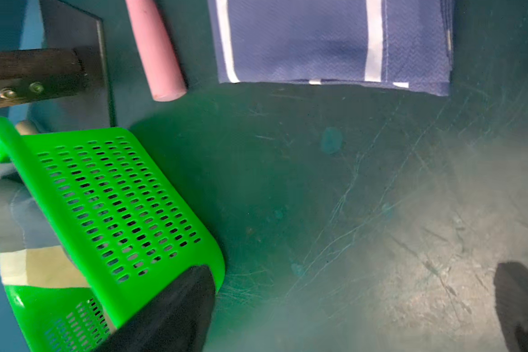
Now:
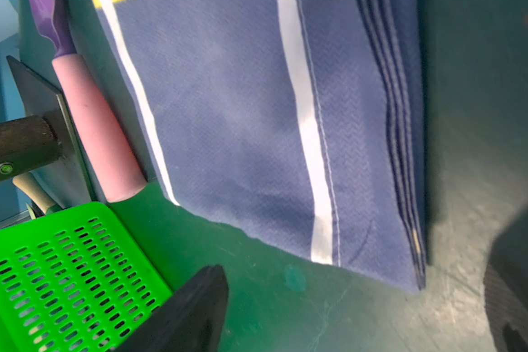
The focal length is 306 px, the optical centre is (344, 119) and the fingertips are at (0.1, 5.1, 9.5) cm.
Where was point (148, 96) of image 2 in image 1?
out of view
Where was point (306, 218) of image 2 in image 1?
[361, 52]
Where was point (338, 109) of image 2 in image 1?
out of view
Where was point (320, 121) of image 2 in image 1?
out of view
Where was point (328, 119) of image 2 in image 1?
out of view
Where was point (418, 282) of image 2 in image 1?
[448, 74]
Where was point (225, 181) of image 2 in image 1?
[288, 42]
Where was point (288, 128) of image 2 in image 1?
out of view
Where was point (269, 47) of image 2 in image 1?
out of view
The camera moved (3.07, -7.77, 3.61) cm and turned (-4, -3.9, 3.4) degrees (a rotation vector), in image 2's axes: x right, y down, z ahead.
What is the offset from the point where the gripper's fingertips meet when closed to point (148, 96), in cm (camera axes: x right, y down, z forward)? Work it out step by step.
Same point in image 1: out of view, so can't triangulate
Depth: about 15.2 cm
Right of the camera: about -9.8 cm
Down from the camera: about -1.0 cm
Offset = (right, down, depth) - fingertips = (-9.8, -1.0, 15.2) - (0.1, 5.1, 9.5) = (-9.9, -6.1, 5.7) cm
Between the fingers? no
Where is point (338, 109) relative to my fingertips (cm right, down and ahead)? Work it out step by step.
Same point in image 1: out of view, so can't triangulate
Depth: about 9.6 cm
Right of the camera = (x - centre x) * depth / focal length = (338 - 344) * 9.6 / 306 = -0.2 cm
Down from the camera = (y - centre y) * depth / focal length = (109 - 119) * 9.6 / 306 = -0.3 cm
Offset = (right, down, depth) - fingertips = (-0.2, -0.3, 9.6) - (0.1, 5.1, 9.5) = (-0.3, -5.4, 0.1) cm
Between the fingers? no
